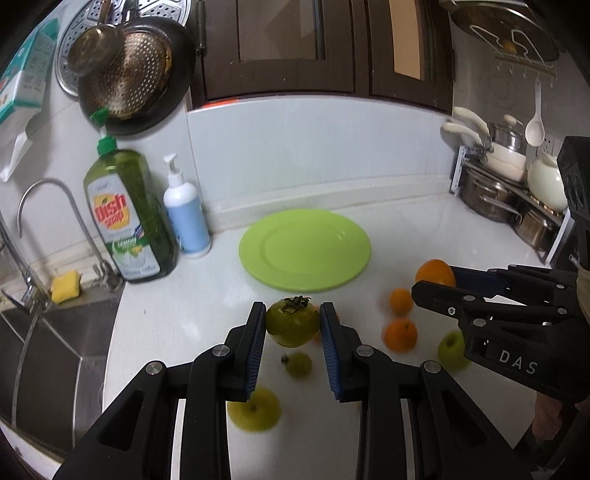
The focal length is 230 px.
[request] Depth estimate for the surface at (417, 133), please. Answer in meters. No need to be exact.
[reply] It's roughly 0.46 meters from the lens.
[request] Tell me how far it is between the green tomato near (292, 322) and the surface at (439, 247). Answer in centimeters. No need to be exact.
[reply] The distance is about 40 centimeters.
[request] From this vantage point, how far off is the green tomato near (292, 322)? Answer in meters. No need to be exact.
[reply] Roughly 0.11 meters from the viewpoint.
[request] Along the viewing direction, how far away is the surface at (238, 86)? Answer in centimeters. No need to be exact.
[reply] That's 36 centimeters.
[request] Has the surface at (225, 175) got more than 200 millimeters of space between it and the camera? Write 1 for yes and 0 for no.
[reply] 1
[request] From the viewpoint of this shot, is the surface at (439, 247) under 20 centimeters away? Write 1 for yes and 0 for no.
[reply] 0
